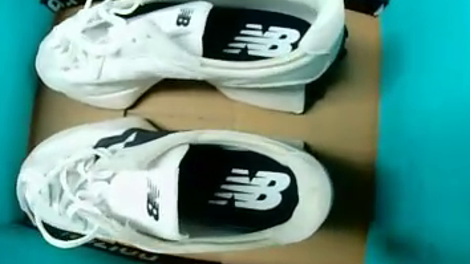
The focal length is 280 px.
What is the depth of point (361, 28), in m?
0.252
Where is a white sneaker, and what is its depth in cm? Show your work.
Pixel: (121, 179)
Edge pixels: (171, 253), (177, 132)
Size in the image = sqrt((177 - 171)**2 + (253 - 132)**2) = 121 px
Physical size ~ 7.3 cm
Distance from the camera = focal length * physical size / size in the image = 280 * 7.3 / 121 = 16.9 cm
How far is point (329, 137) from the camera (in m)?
0.255
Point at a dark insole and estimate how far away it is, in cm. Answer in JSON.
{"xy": [234, 191], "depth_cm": 21.1}
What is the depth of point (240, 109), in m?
0.257
